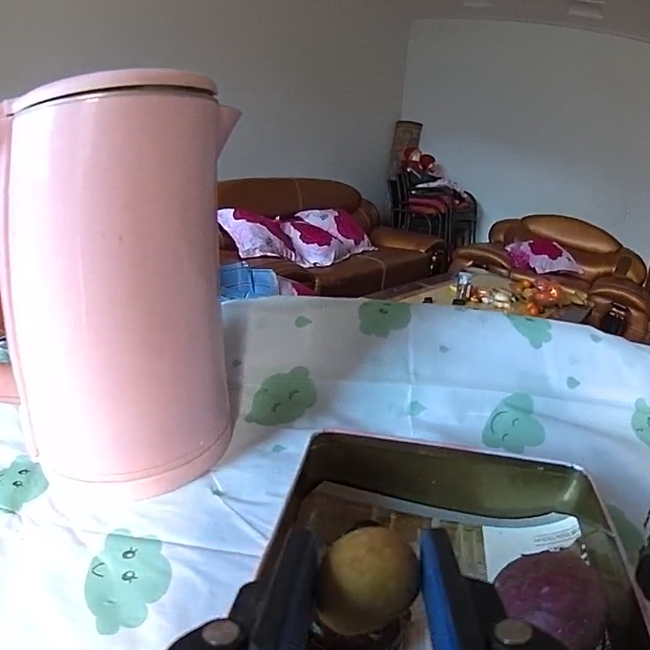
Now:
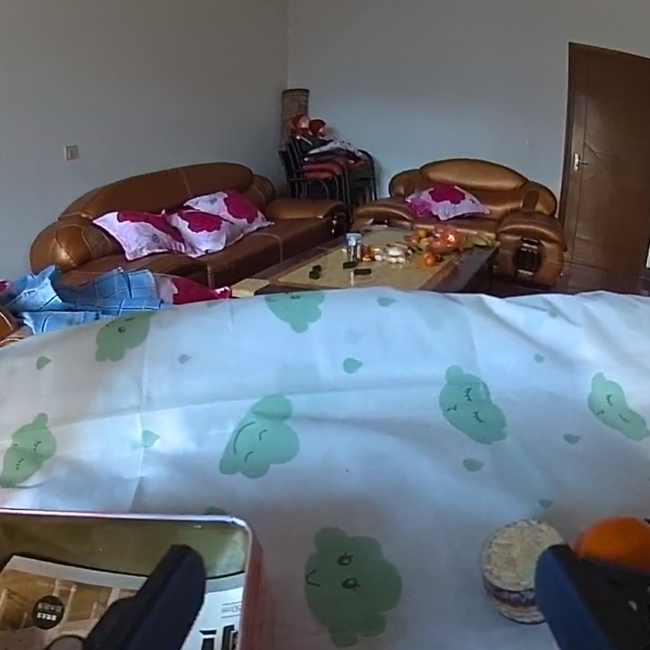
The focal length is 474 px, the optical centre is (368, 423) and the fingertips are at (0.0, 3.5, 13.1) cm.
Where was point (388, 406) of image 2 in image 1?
[598, 419]
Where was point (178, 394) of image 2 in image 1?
[441, 376]
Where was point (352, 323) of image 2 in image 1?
[572, 349]
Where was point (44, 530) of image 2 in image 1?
[378, 458]
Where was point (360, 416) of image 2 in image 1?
[580, 422]
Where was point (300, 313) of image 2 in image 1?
[535, 333]
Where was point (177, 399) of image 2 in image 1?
[440, 379]
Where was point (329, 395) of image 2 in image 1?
[556, 401]
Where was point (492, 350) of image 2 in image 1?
out of view
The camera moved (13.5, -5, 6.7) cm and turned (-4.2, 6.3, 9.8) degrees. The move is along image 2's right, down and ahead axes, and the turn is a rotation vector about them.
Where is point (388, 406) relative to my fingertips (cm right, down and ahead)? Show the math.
Same point in image 1: (598, 419)
Lens distortion: too large to triangulate
Estimated depth ~ 32.0 cm
Right of the camera = (x - centre x) * depth / focal length = (388 - 368) * 32.0 / 474 = 1.4 cm
Down from the camera = (y - centre y) * depth / focal length = (406 - 423) * 32.0 / 474 = -1.1 cm
From the fingertips = (right, down, depth) - fingertips = (1.4, -1.1, 32.0) - (0.0, 3.5, 13.1) = (1.4, -4.6, 18.9) cm
Between the fingers? no
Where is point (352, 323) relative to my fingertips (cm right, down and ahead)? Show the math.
Same point in image 1: (572, 349)
Lens distortion: too large to triangulate
Estimated depth ~ 33.7 cm
Right of the camera ~ -1.2 cm
Down from the camera ~ -7.3 cm
From the fingertips = (right, down, depth) - fingertips = (-1.2, -7.3, 33.7) - (0.0, 3.5, 13.1) = (-1.2, -10.8, 20.6) cm
Between the fingers? no
